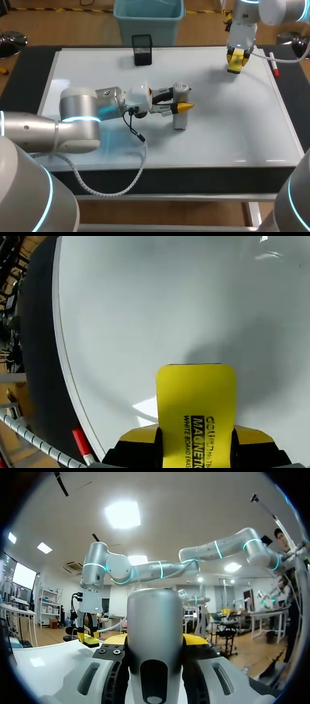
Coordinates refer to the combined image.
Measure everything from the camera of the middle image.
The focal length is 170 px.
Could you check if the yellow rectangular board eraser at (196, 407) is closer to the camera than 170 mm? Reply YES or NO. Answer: YES.
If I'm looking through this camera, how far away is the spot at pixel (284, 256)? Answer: Around 134 mm.
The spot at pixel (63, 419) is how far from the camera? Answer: Around 204 mm.
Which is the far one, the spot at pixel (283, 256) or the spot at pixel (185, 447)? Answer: The spot at pixel (283, 256).
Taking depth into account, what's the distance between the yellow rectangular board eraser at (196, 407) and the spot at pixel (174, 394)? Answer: Around 15 mm.
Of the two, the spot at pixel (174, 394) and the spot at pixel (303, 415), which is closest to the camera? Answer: The spot at pixel (174, 394).
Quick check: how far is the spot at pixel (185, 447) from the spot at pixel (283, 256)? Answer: Around 234 mm.
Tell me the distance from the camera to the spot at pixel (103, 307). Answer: Around 192 mm.
